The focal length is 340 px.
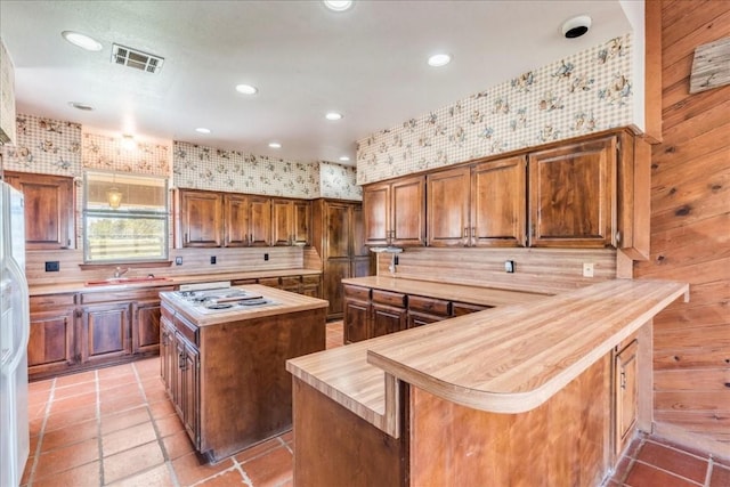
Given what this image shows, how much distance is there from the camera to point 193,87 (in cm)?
283

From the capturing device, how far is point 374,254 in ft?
20.2

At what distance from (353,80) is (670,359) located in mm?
3147

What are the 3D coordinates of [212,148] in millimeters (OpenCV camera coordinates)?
(-2165, -1346, 4801)

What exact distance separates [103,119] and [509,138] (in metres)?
4.13

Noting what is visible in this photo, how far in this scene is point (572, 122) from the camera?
8.02 ft

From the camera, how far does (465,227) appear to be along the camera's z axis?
3152 millimetres

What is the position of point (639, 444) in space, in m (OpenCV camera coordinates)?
(1.93, 1.41, 2.37)

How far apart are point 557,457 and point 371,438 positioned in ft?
3.44

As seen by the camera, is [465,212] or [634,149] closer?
[634,149]

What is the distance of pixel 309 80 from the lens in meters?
2.73

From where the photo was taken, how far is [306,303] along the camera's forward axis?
2.47m

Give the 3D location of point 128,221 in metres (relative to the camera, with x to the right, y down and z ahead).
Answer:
(-3.10, -0.28, 4.43)

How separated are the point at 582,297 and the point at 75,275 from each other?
5109mm

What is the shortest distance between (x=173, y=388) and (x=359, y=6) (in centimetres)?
294

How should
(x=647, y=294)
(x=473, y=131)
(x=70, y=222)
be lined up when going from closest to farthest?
1. (x=647, y=294)
2. (x=473, y=131)
3. (x=70, y=222)

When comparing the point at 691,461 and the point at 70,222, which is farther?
the point at 70,222

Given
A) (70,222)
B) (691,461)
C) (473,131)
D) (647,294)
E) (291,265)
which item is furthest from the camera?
(291,265)

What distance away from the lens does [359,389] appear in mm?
1085

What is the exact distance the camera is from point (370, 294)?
11.9 feet

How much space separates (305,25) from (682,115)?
2.59 metres

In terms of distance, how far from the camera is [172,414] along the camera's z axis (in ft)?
8.84

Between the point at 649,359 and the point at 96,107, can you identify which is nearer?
the point at 649,359
